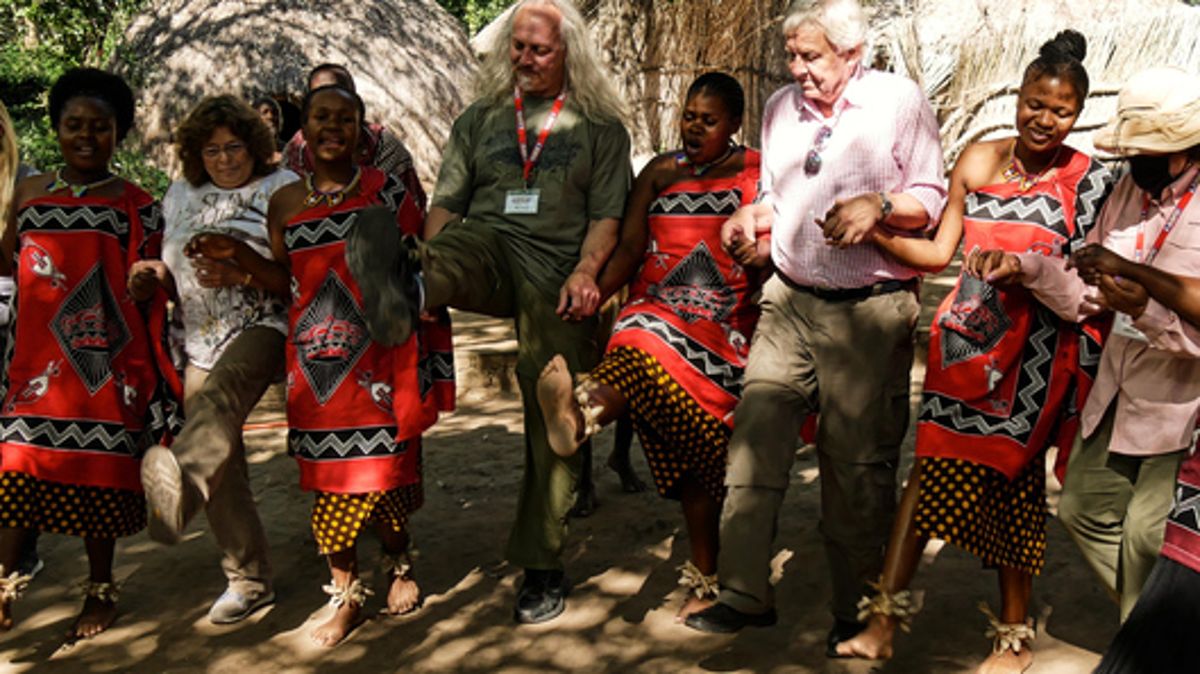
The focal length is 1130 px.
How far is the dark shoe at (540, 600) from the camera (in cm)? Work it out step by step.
Opposite edges: (539, 570), (539, 624)
True size parallel to the image plane ~ 19.5 cm
Apparent size = 624 - 570 = 54 px
Distance from the camera = focal length * true size / apparent size = 1130 * 19.5 / 54 = 408.1 cm
